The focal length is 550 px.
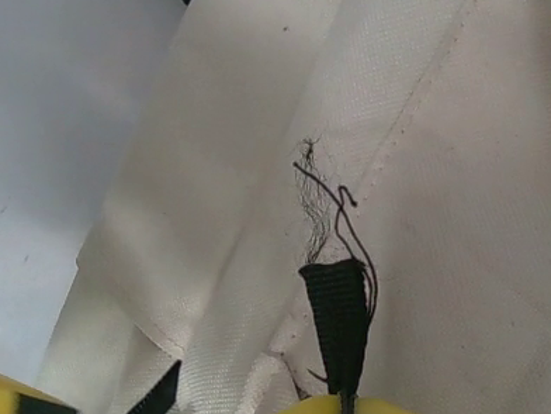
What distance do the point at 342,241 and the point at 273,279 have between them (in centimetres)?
2.3

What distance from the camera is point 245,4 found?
0.553ft

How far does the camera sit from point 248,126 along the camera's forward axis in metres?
0.17

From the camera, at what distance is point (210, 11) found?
17.4 cm

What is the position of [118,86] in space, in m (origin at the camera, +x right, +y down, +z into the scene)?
(-0.061, -0.048, 0.230)

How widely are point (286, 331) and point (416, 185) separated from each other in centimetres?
5.5

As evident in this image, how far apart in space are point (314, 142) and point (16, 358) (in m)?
0.16

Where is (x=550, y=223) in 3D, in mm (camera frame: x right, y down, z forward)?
(75, 4, 142)

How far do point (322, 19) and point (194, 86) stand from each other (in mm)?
45

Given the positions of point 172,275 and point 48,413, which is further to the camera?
point 172,275

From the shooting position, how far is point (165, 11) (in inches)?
8.92

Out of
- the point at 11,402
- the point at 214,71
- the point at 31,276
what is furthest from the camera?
the point at 31,276

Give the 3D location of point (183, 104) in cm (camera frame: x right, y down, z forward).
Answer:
(-2.8, -3.2, 17.8)

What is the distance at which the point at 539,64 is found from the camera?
0.14 m

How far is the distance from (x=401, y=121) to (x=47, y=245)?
0.16 metres

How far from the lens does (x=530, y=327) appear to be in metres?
0.14

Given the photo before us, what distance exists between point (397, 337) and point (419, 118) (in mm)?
62

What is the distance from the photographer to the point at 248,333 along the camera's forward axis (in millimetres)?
162

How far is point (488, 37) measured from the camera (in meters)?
0.14

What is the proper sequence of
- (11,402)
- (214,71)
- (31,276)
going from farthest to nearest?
(31,276) → (214,71) → (11,402)

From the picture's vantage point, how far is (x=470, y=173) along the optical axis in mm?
148

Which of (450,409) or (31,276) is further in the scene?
(31,276)

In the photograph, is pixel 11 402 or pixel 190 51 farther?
pixel 190 51
